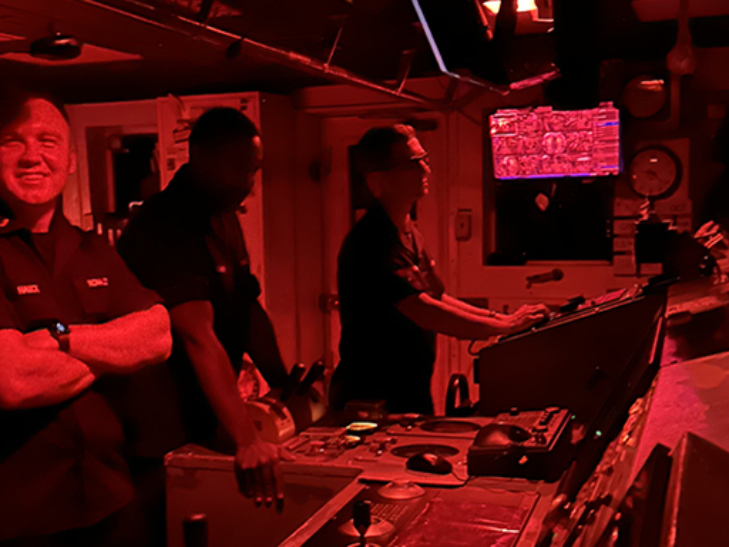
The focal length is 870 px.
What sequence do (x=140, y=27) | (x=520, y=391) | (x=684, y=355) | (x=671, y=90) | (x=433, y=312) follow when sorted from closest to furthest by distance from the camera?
1. (x=684, y=355)
2. (x=520, y=391)
3. (x=433, y=312)
4. (x=140, y=27)
5. (x=671, y=90)

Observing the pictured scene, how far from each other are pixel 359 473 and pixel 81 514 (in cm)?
67

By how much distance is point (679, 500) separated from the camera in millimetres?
681

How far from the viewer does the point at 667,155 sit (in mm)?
5030

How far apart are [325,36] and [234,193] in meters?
1.51

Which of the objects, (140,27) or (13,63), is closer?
(140,27)

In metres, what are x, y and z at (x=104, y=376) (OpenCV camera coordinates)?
(-0.68, 0.27, 2.26)

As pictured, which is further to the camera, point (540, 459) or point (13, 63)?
point (13, 63)

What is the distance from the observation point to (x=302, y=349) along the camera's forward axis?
5.91 m

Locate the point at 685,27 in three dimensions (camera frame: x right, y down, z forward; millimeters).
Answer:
(875, -668, 2467)

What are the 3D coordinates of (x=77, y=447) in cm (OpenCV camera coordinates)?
(-69, 42, 205)

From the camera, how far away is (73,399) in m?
2.08

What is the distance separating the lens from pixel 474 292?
5.47 meters

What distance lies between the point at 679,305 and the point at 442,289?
1788 mm

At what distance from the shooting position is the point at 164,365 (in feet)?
8.50

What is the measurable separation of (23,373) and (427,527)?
95 centimetres

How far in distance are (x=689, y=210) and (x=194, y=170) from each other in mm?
3314

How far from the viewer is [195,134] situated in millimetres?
2728

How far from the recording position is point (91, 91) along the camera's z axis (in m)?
5.92

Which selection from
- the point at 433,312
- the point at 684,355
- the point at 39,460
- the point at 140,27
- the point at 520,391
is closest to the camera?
the point at 684,355

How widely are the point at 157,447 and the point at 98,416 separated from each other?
0.31 metres

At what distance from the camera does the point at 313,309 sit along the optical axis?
6.01 m

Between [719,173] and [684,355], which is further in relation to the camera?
[719,173]
